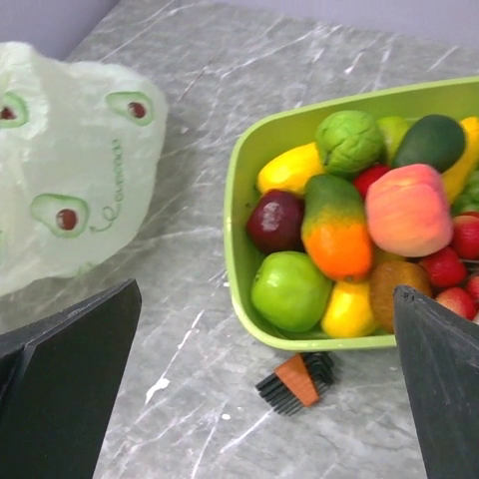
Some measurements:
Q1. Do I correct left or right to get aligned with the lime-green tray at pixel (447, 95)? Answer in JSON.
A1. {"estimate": "right"}

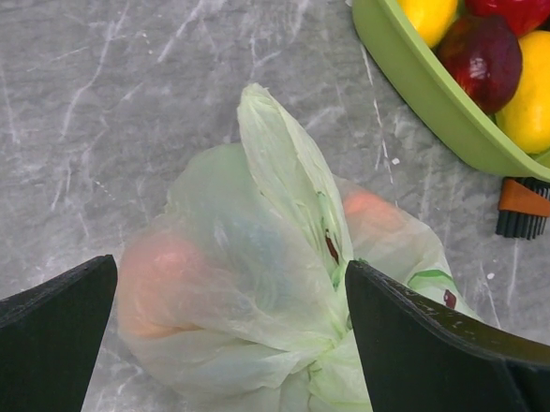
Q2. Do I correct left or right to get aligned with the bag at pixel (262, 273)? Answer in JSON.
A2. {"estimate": "right"}

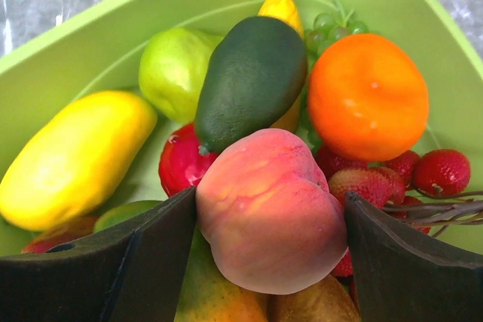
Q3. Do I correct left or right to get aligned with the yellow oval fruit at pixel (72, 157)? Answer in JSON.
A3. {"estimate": "left"}

